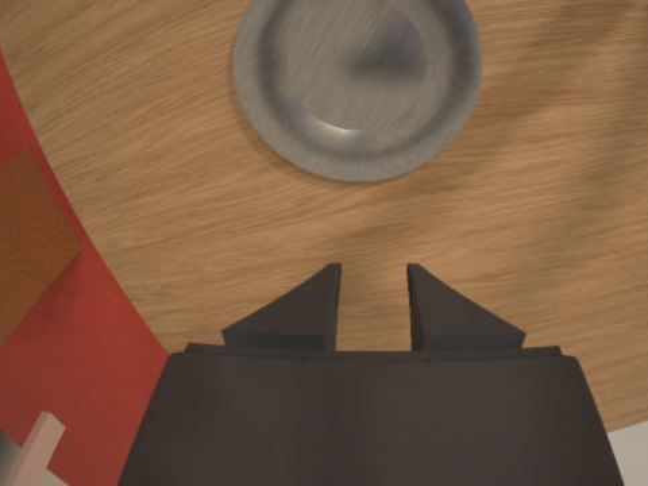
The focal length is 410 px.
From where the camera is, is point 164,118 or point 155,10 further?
point 164,118

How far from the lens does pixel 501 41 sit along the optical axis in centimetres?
27.3

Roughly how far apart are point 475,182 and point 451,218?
1.64 inches

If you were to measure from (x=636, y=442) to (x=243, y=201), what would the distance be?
749 millimetres

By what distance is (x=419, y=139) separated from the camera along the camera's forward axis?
31.9cm

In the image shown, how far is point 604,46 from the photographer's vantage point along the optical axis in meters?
0.255

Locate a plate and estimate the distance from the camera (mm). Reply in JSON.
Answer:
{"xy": [358, 81], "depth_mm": 307}

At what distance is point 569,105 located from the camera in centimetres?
29.0

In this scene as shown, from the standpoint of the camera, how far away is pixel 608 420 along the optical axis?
537 millimetres

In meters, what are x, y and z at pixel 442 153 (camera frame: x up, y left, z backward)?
(0.077, -0.100, -0.334)

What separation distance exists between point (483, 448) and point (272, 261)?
0.358 meters

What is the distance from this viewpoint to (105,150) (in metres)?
0.375

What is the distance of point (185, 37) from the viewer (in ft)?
1.000

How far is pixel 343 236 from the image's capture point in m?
0.396

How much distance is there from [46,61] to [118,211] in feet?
0.595

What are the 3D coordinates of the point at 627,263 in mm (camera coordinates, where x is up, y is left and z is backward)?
(-23, -332, -366)
